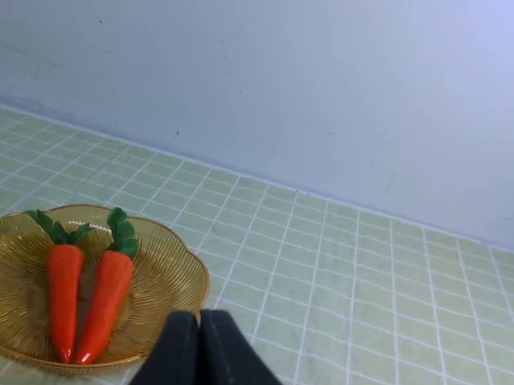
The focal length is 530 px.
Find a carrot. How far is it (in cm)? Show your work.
Position in the image: (114, 265)
Endpoints: (95, 285), (127, 292)
Span in pixels = sqrt((127 - 95)^2 + (292 - 285)^2) = 33 px
Actual span ≈ 3.3 cm
Distance from the camera = focal length * actual span / span in pixels = 530 * 3.3 / 33 = 53.0 cm
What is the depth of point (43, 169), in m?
0.79
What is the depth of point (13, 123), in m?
0.91
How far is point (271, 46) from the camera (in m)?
0.78
